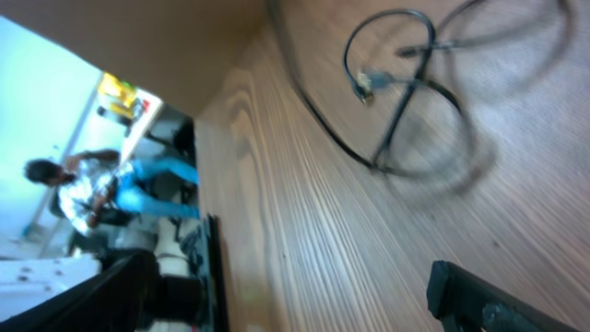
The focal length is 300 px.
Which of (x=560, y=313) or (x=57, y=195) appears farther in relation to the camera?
(x=57, y=195)

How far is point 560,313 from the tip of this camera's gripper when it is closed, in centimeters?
18.6

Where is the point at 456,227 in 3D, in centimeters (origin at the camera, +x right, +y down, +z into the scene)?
(13.0, 4.9, 23.4)

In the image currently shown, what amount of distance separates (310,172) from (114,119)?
7.737 feet

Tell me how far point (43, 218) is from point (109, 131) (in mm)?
1244

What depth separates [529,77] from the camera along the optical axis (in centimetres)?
23.2

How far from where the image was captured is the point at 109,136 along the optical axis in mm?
2413

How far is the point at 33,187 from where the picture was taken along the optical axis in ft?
8.733

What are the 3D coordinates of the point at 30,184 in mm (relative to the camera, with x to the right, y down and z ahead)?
(-2332, 175, 2642)

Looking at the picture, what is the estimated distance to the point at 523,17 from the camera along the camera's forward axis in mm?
252

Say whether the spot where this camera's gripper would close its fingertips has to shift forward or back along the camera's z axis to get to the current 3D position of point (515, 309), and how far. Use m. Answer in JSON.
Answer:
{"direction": "back", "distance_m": 0.032}

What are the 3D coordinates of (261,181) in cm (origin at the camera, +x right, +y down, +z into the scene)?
(-4.8, 2.5, 47.3)

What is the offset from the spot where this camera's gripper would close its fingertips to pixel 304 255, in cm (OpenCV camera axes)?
(1.5, 7.0, 25.2)

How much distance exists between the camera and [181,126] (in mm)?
2384

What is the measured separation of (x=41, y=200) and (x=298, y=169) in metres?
3.317

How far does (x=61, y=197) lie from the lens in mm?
2302

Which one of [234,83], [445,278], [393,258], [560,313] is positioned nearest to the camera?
[445,278]

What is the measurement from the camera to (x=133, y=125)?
2.235 m

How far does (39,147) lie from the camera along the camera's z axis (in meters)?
2.480

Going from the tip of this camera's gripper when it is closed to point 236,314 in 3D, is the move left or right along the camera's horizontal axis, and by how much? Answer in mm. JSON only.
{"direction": "left", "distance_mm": 75}

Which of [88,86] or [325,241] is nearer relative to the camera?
[325,241]

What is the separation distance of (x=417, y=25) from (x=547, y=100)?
17.2cm

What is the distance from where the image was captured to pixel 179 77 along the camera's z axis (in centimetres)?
75.9

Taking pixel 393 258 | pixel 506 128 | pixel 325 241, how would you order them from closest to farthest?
1. pixel 506 128
2. pixel 393 258
3. pixel 325 241

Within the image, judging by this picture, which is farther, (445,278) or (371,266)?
(371,266)

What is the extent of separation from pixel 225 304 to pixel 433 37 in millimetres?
434

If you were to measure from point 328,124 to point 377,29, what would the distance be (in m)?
0.139
